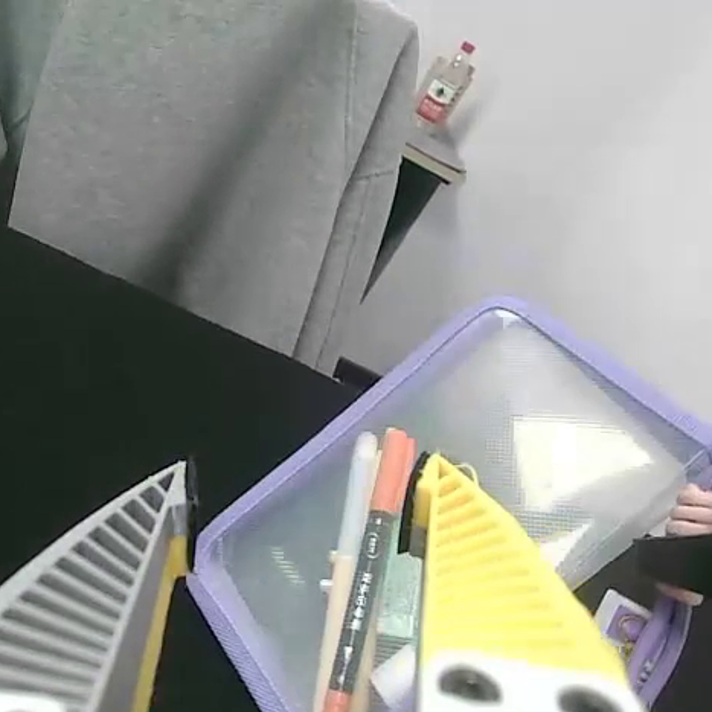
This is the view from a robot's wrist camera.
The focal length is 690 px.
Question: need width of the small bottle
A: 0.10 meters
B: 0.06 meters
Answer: A

